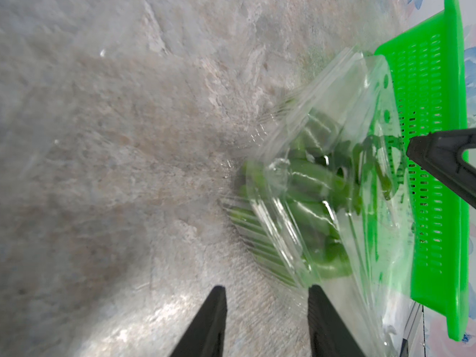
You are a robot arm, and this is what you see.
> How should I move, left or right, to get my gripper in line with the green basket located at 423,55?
Going by the photo, right.
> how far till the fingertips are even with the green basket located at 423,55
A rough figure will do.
Roughly 23cm ahead of the tips.
